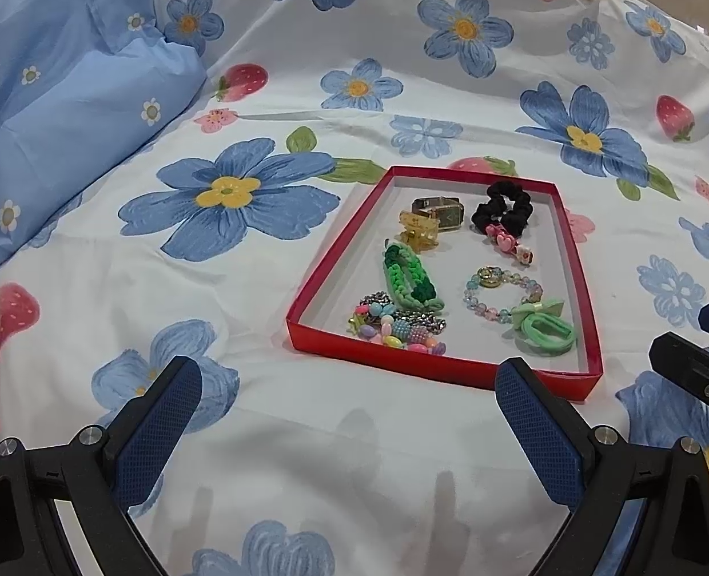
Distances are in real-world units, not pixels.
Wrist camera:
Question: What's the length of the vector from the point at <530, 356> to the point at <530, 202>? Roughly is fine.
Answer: 8 inches

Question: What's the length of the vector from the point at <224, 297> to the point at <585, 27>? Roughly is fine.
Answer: 31 inches

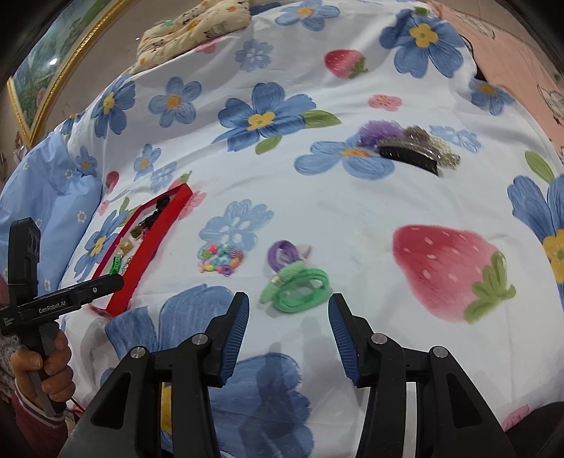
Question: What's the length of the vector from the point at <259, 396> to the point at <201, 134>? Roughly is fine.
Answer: 26 inches

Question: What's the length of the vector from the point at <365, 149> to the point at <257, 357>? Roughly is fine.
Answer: 12 inches

